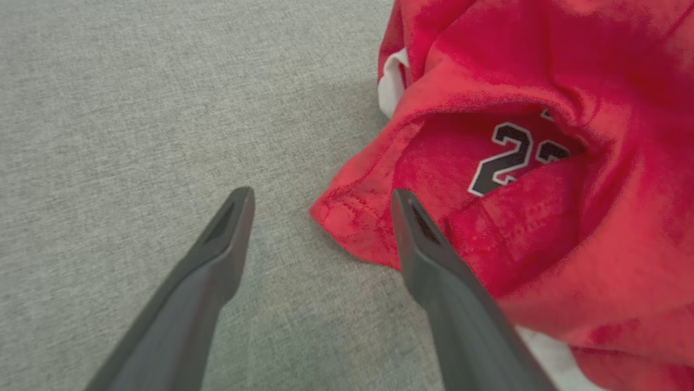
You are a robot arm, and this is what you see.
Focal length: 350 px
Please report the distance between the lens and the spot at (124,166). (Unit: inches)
That's 5.1 inches.
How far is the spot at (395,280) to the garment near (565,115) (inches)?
It's about 3.1 inches.
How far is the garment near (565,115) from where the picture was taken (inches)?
Roughly 3.9 inches from the viewpoint.
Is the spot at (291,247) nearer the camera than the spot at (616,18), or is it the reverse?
The spot at (616,18), I think.
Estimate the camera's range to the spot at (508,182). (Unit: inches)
Somewhere near 4.9 inches.
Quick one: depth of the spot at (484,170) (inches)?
Around 5.1 inches.
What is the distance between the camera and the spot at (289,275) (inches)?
Around 5.1 inches.
